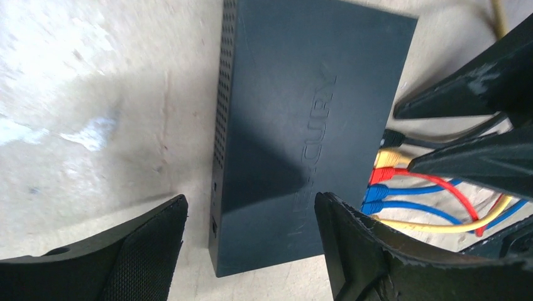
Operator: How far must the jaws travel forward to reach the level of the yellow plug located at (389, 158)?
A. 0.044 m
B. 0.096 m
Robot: A
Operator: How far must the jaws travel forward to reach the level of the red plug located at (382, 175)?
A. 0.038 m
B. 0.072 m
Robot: A
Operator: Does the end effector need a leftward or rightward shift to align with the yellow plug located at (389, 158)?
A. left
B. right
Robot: B
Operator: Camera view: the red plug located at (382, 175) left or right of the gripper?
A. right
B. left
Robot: A
